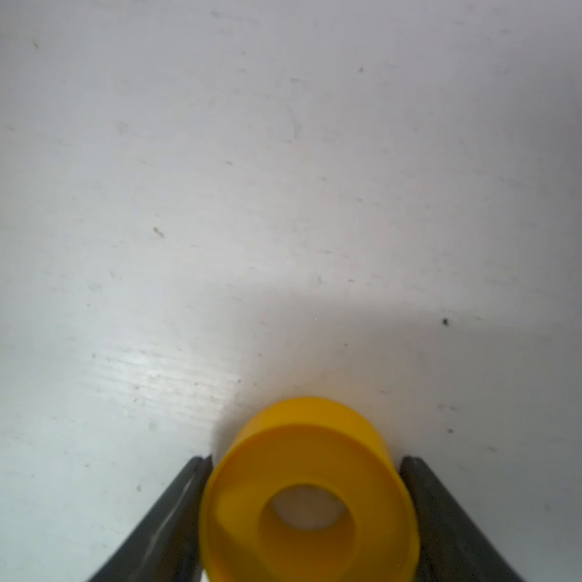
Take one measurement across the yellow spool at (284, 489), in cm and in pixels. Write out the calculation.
Actual size ≈ 4.6 cm
Opposite edges: (204, 489), (406, 489)
Size in pixels = 406 − 204 = 202 px
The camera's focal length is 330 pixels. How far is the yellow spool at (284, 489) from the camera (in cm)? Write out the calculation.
Distance = focal length × actual size ÷ size in pixels = 330 × 4.6 ÷ 202 = 7.5 cm
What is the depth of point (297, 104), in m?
0.090
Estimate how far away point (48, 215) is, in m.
0.098
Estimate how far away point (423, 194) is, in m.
0.090
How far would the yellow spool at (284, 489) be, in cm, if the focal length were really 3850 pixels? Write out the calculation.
Distance = focal length × actual size ÷ size in pixels = 3850 × 4.6 ÷ 202 = 87.7 cm
